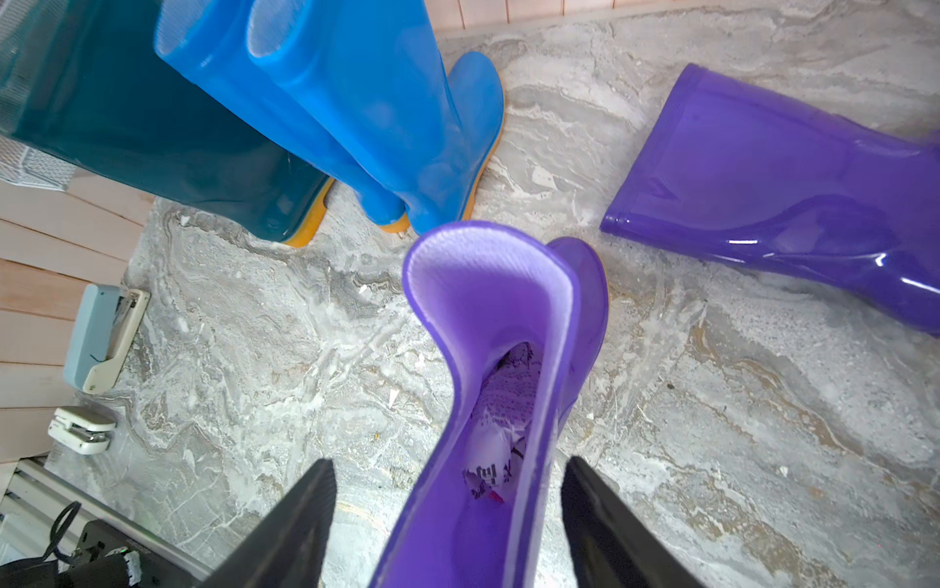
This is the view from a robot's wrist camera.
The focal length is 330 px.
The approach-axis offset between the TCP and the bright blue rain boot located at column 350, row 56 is 0.15 meters.
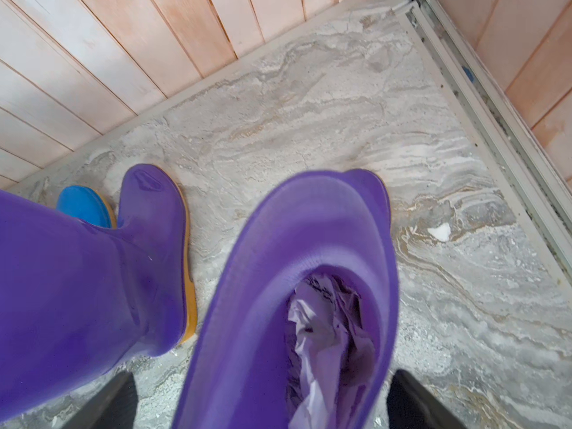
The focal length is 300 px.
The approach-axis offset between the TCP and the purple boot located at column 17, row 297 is 0.08 meters.
